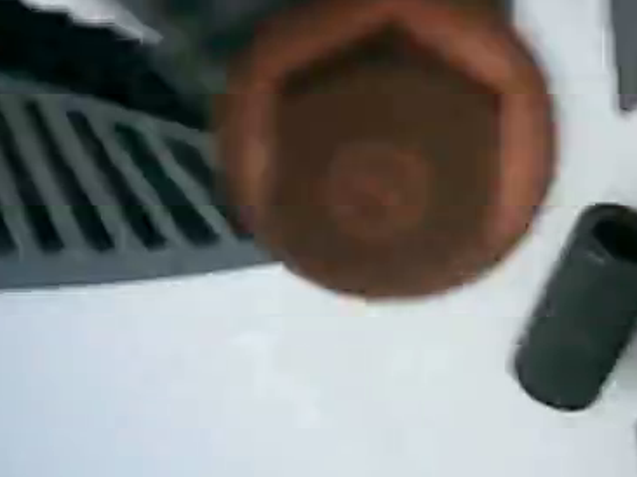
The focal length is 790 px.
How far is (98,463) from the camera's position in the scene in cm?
23.0

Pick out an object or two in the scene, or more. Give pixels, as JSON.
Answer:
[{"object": "copper bolt", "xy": [382, 157]}]

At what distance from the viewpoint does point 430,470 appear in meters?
0.269

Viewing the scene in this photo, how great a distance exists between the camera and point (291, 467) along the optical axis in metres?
0.250

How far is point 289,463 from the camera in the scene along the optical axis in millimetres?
251

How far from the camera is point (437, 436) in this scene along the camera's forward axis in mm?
275

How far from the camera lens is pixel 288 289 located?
274 millimetres

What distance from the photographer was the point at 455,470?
27.2 centimetres

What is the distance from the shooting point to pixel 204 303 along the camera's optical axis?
0.260 meters

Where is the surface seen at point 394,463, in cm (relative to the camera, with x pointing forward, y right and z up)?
(26.5, 2.5, -7.6)
